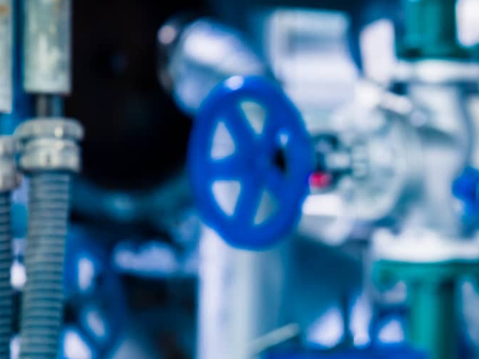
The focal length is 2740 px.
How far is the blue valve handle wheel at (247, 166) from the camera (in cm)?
224.8
